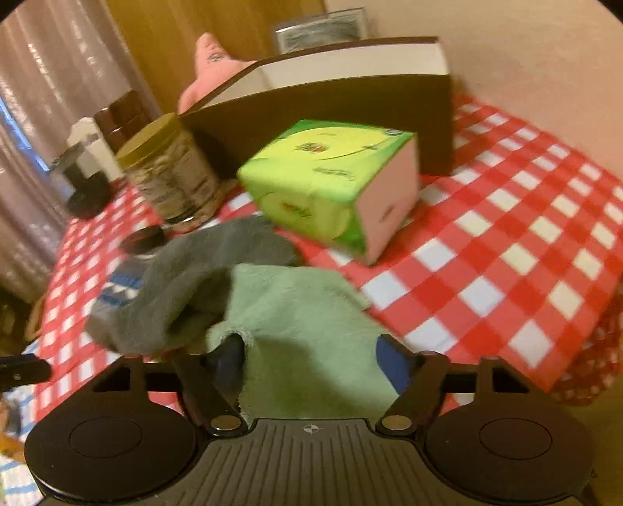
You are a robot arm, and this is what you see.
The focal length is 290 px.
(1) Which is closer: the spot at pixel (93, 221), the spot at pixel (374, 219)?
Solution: The spot at pixel (374, 219).
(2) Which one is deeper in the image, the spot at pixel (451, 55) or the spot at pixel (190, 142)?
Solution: The spot at pixel (451, 55).
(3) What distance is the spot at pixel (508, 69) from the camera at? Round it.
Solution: 28 cm.
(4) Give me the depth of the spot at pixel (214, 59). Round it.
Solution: 49 cm.
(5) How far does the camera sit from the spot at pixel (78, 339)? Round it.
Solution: 29 cm.
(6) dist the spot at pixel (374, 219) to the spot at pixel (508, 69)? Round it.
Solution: 38 cm.
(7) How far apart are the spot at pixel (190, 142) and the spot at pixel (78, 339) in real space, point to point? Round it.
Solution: 30 cm.
